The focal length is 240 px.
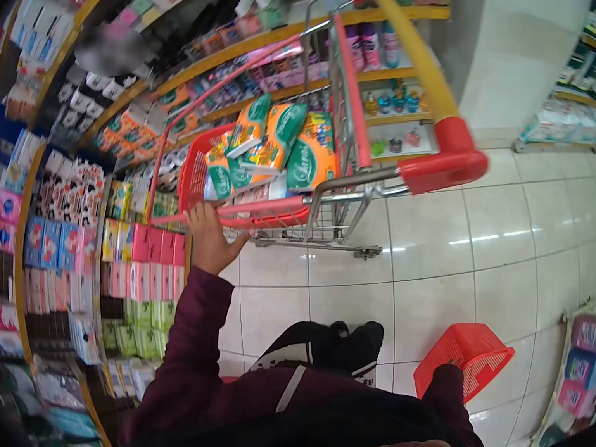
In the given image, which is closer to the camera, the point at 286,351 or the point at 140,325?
the point at 286,351

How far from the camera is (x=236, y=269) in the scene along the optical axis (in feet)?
4.34

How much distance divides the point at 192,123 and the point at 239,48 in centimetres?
46.3

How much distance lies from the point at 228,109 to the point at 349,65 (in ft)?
2.22

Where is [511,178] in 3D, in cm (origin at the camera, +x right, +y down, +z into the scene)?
(114.9, -23.4, 88.3)

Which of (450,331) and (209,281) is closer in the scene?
(209,281)

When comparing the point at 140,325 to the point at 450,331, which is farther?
the point at 140,325

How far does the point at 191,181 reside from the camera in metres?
0.67

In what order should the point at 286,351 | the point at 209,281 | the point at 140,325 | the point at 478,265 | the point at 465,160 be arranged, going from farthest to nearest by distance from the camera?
the point at 140,325 → the point at 478,265 → the point at 286,351 → the point at 209,281 → the point at 465,160

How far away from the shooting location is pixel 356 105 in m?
0.26

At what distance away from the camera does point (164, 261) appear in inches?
47.62

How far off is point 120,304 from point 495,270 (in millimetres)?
2180

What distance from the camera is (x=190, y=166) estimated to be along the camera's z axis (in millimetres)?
650

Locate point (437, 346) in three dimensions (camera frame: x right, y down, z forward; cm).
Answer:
(51.6, 47.0, 69.6)

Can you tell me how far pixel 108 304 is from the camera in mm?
1168

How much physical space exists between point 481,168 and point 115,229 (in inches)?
51.13

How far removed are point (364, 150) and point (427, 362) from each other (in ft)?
2.90

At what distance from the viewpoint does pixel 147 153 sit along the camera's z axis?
98.8 centimetres

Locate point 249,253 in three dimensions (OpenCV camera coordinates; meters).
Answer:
(-0.273, 0.169, 1.311)

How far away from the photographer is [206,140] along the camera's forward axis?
2.242ft

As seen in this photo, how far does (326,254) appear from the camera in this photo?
1.19 m

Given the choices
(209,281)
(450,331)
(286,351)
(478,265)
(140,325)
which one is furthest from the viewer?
(140,325)

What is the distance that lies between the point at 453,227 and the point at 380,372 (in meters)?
0.79
